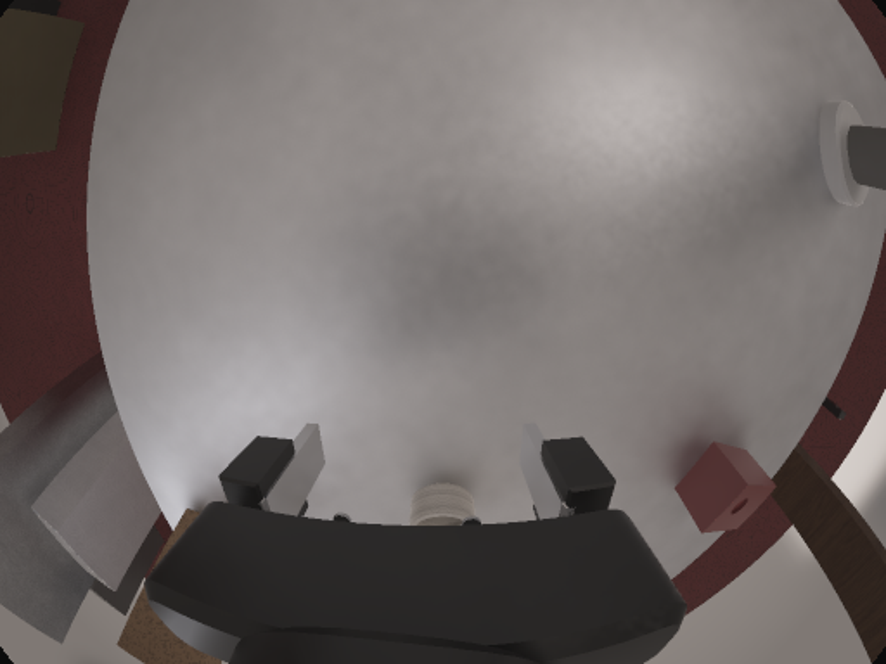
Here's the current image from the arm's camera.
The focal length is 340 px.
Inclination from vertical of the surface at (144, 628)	0°
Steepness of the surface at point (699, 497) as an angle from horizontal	90°
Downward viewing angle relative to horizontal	66°
